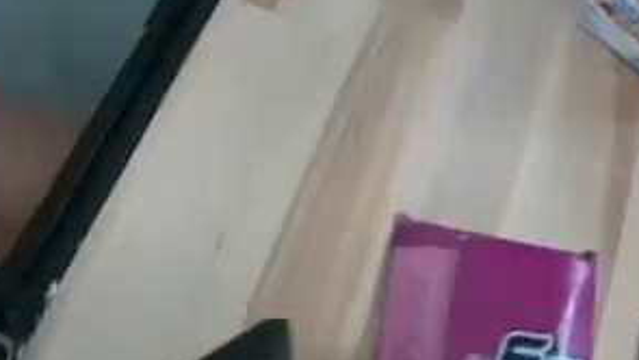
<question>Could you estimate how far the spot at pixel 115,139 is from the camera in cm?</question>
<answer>27.9 cm.</answer>
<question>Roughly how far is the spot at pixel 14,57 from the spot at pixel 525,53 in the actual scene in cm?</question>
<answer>111.3 cm.</answer>
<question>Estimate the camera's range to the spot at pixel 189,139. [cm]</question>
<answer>28.0 cm.</answer>
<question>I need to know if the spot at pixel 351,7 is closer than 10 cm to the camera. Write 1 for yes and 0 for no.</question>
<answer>0</answer>
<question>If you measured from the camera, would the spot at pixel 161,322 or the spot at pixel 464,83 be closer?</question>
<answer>The spot at pixel 161,322.</answer>
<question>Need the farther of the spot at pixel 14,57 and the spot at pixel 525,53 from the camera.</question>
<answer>The spot at pixel 14,57.</answer>
